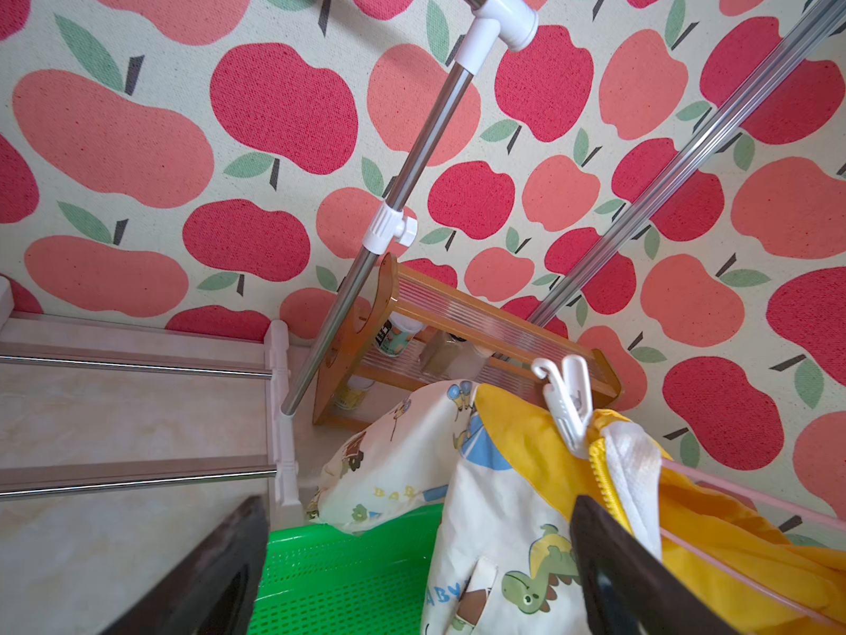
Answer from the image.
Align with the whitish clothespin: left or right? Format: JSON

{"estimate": "right"}

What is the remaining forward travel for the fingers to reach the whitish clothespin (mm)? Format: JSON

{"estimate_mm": 104}

